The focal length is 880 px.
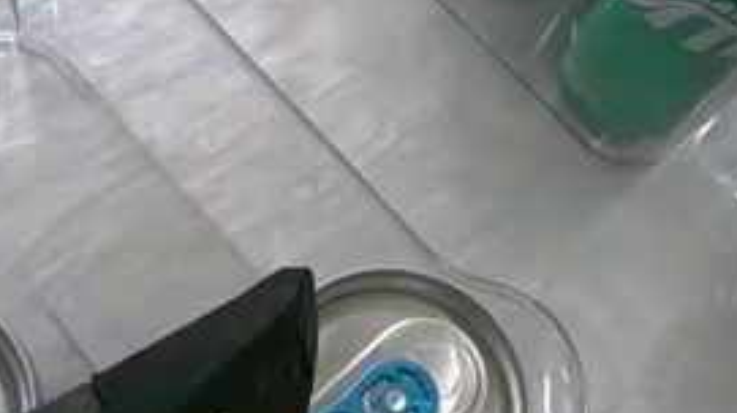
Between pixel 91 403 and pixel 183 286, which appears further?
pixel 183 286

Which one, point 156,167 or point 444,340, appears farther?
point 156,167

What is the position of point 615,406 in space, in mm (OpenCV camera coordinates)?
(92, 75, 322)

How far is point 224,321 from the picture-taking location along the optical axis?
9.2 centimetres

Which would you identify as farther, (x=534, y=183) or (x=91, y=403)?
(x=534, y=183)

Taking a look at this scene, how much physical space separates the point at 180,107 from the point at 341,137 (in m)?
0.061

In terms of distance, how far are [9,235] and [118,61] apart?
78 millimetres

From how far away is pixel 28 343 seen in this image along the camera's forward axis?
29.5 centimetres

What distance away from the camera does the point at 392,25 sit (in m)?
0.381

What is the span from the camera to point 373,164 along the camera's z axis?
349mm

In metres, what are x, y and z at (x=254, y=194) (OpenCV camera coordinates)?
(-0.041, -0.005, 0.333)

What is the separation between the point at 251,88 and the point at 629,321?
0.572 ft

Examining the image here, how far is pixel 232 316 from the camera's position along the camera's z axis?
93 mm

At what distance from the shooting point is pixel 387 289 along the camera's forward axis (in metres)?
0.175

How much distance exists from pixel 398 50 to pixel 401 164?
56 mm

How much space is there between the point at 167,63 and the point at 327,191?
8.0cm

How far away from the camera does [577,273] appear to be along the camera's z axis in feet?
1.132

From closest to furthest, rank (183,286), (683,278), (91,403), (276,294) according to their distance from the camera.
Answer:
(91,403), (276,294), (183,286), (683,278)

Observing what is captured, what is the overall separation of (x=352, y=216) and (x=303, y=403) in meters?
0.235

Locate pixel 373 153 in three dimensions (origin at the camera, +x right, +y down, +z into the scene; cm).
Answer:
(0.3, -2.1, 35.0)

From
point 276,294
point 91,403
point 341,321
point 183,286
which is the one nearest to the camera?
point 91,403

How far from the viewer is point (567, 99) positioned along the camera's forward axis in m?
0.371

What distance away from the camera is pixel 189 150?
33.6cm
